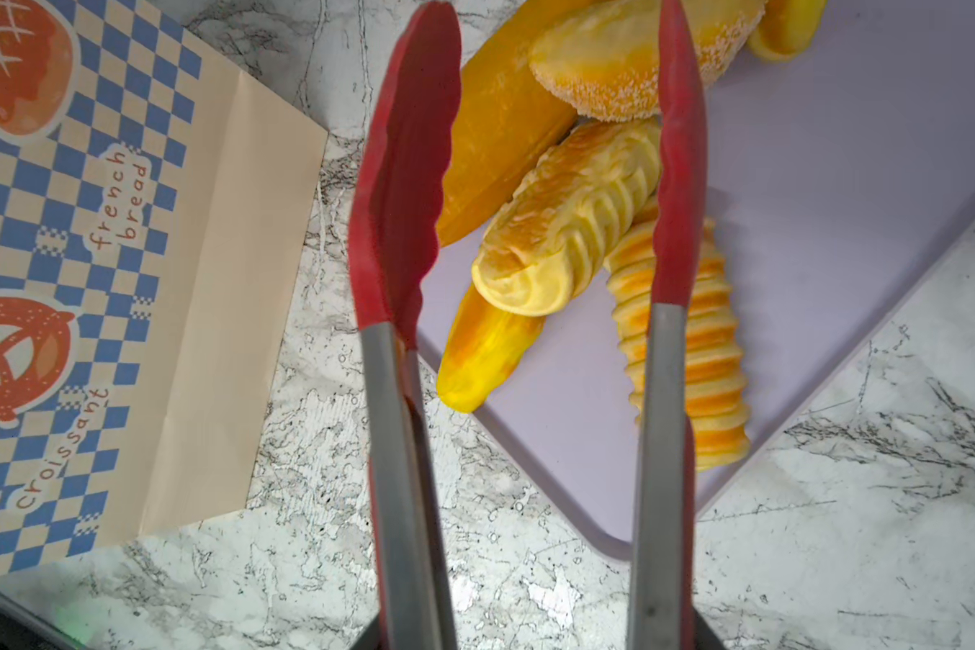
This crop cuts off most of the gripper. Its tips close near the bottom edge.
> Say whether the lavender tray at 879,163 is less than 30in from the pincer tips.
yes
